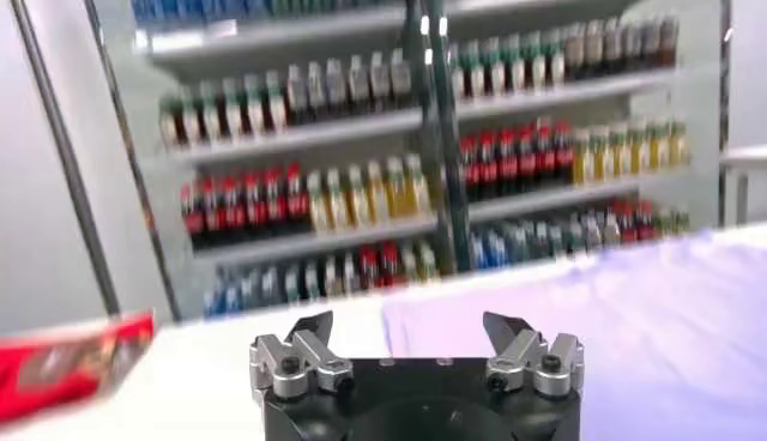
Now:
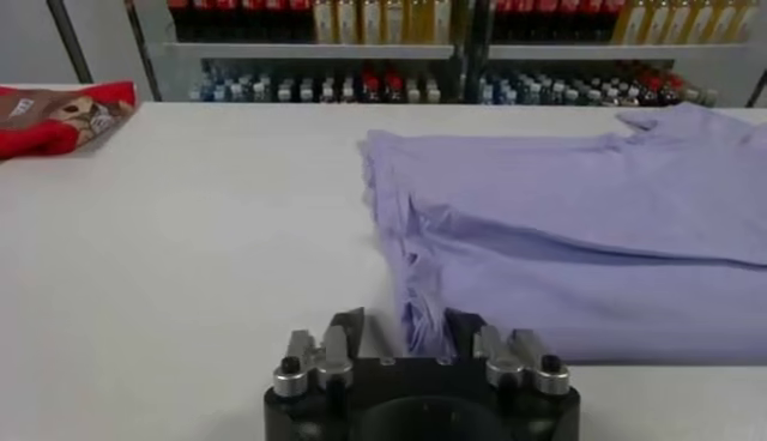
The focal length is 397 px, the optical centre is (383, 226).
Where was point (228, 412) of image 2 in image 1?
out of view
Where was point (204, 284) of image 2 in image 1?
out of view
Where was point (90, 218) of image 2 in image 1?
out of view
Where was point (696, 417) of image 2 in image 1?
out of view
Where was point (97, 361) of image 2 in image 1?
out of view
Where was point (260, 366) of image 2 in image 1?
out of view
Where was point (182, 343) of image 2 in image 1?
out of view
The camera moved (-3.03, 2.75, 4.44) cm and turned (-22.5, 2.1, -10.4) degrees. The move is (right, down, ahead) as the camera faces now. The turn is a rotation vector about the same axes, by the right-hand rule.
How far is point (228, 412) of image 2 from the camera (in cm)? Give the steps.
Same point in image 1: out of view, so can't triangulate
Estimated depth ≈ 19.9 cm
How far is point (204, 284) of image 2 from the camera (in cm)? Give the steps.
Same point in image 1: out of view, so can't triangulate
Estimated depth ≈ 26.7 cm
